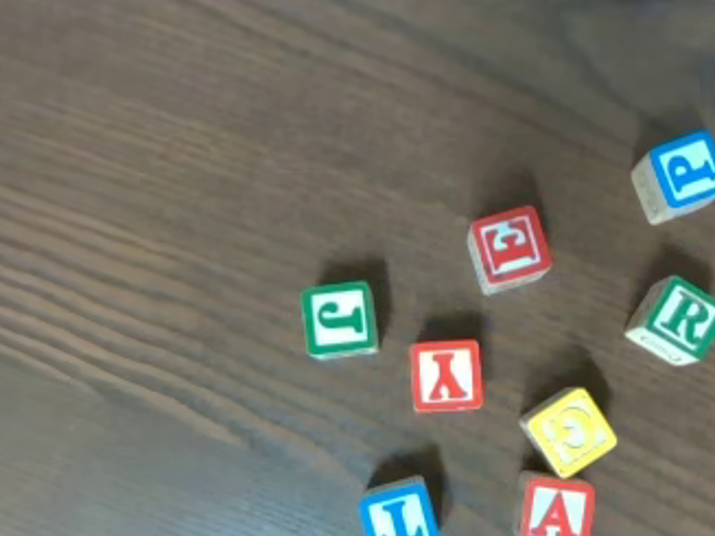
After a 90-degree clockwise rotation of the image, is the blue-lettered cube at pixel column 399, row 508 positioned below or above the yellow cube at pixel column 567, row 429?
above
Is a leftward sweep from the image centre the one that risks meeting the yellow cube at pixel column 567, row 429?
no
